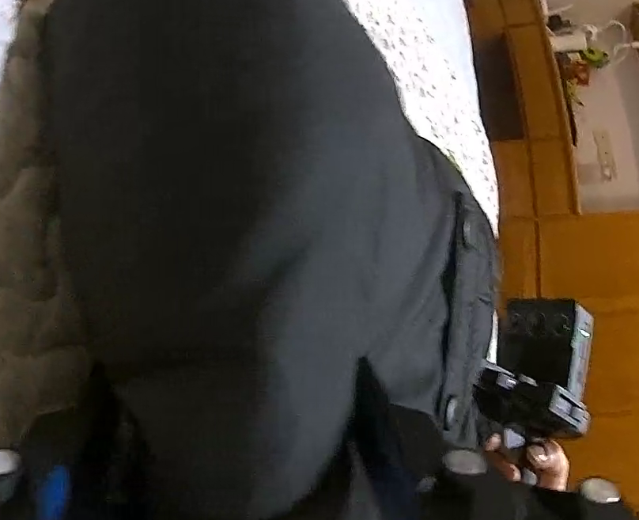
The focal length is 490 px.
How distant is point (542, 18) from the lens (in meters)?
1.873

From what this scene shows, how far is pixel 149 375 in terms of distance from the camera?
0.314 ft

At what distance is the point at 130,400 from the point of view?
9.8 centimetres

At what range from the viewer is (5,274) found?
95 millimetres

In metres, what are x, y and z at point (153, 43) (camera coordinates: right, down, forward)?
(-0.034, -0.047, 0.093)

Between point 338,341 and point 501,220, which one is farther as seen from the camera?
point 501,220

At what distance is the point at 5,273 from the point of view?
9.5cm

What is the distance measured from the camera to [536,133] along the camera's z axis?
185.6 centimetres

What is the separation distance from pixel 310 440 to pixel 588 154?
2.700 m

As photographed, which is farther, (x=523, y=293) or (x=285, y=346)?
(x=523, y=293)

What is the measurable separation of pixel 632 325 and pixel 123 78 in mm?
1989

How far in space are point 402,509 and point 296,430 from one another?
28 millimetres

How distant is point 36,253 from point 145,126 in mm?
43

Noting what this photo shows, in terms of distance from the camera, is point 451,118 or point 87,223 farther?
point 451,118

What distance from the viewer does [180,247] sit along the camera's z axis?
9.3 cm

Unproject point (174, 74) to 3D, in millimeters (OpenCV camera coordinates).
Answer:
(-29, -39, 94)

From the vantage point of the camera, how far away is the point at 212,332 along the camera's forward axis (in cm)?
9.2
